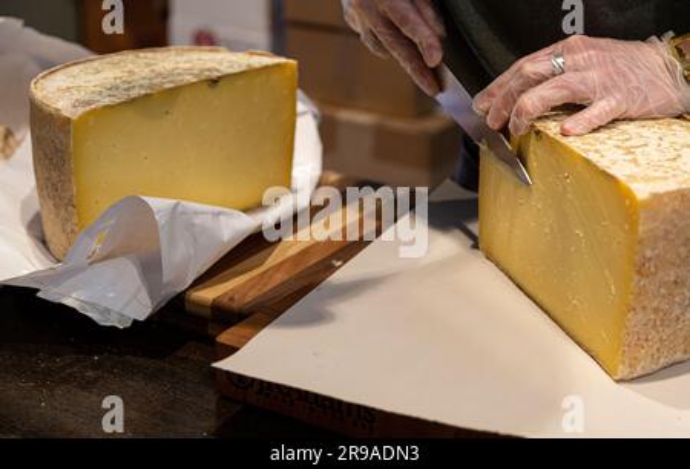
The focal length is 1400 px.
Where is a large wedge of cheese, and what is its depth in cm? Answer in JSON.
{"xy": [160, 131], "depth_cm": 129.9}
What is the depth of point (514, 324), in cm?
117.8
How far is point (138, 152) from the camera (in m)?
1.288
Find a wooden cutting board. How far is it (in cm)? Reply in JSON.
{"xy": [267, 273], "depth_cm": 125.4}
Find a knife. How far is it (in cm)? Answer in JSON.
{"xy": [477, 123], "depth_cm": 126.1}
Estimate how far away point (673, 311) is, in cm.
111.0
